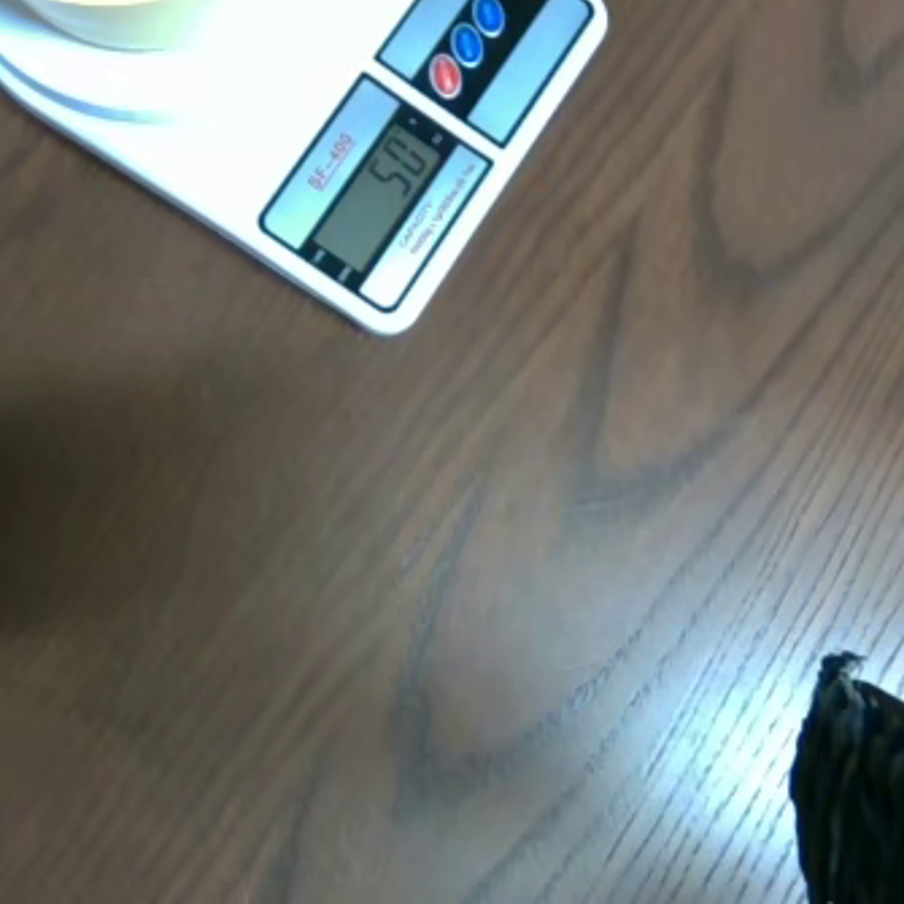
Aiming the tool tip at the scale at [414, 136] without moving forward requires 0.7 cm right and 2.7 cm up.
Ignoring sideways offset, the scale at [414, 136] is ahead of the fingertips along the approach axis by 24.6 cm.
